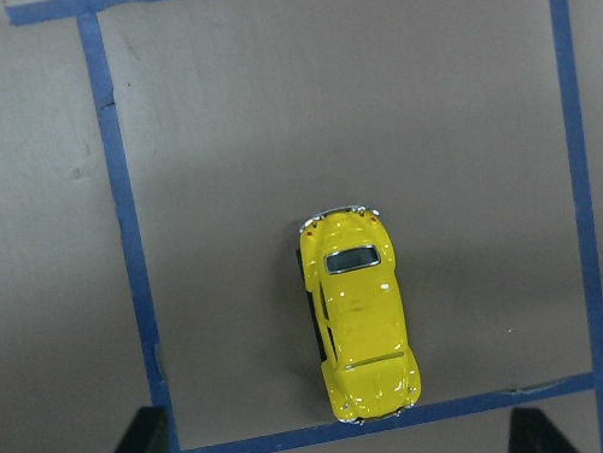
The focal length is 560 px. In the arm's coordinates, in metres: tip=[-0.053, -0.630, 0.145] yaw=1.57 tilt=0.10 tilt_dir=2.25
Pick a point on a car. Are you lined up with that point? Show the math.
Car: pixel (372, 375)
Where the gripper would land: (295, 315)
Gap right in the image ~ 0.035 m
Gap up in the image ~ -0.024 m
Image right, in the arm's axes = (cos(yaw), sin(yaw)) = (cos(1.57), sin(1.57)) = (0.001, 1.000)
Image up, in the arm's axes = (-sin(yaw), cos(yaw)) = (-1.000, 0.001)
Move = gap right * image right + gap up * image up = 0.035 * (0.001, 1.000) + (-0.024) * (-1.000, 0.001) = (0.024, 0.035) m
Goal = tip + move = (-0.053, -0.630) + (0.024, 0.035) = (-0.029, -0.595) m
Length of the move = sqrt(0.024**2 + 0.035**2) = 0.042 m
Lined up (within 0.02 m)? 0.042 >= 0.02, so no
